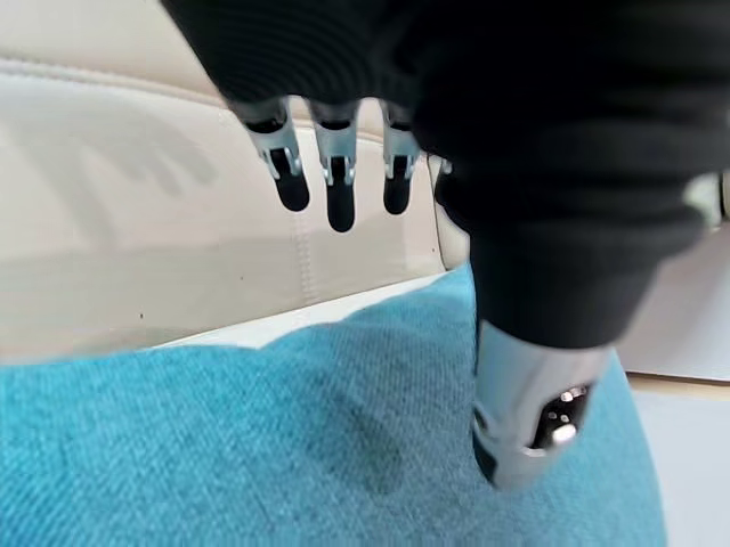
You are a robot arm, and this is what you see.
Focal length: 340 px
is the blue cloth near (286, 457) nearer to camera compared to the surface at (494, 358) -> Nope
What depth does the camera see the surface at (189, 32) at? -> 6.3 cm, roughly.
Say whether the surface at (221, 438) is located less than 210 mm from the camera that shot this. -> Yep
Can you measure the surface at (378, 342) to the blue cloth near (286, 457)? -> roughly 5.9 cm
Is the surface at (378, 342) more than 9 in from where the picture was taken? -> Nope
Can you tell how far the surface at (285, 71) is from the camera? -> Approximately 6.8 cm.
